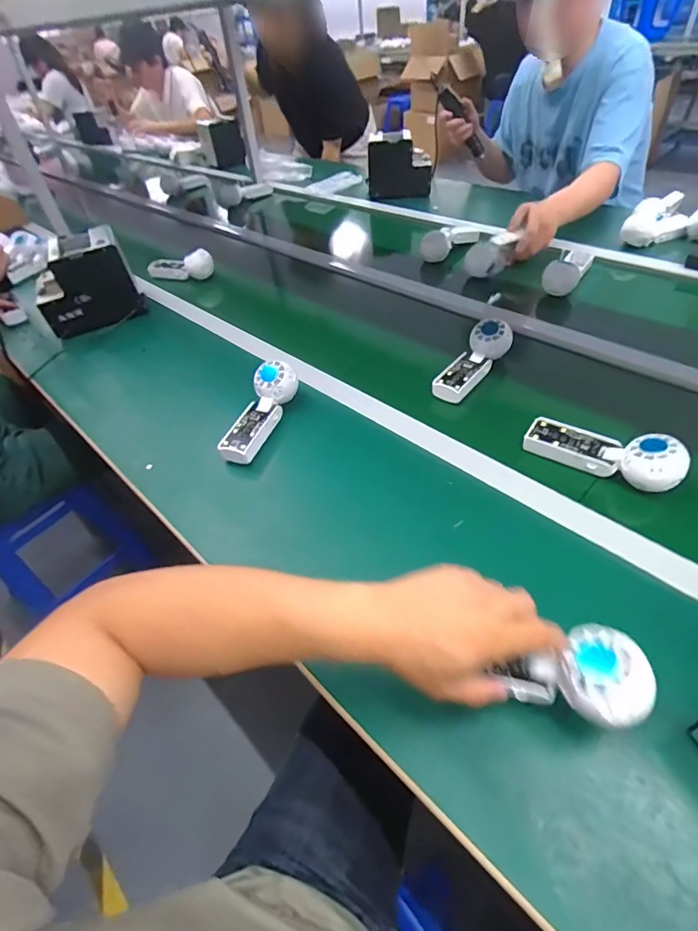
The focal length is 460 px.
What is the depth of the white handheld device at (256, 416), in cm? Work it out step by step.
Endpoints: (285, 362), (233, 463)
True span ≈ 16.1 cm
Span in pixels = √((285 − 233)² + (463 − 362)²) = 114 px
Depth = focal length × true span / span in pixels = 460 × 16.1 / 114 = 65.0 cm
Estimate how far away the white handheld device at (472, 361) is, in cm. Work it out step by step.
Endpoints: (506, 322), (437, 399)
True span ≈ 15.8 cm
Span in pixels = √((506 − 437)² + (399 − 322)²) = 103 px
Depth = focal length × true span / span in pixels = 460 × 15.8 / 103 = 70.6 cm
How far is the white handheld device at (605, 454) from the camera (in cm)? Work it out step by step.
Endpoints: (521, 444), (689, 468)
True span ≈ 20.3 cm
Span in pixels = √((689 − 521)² + (468 − 444)²) = 170 px
Depth = focal length × true span / span in pixels = 460 × 20.3 / 170 = 54.9 cm
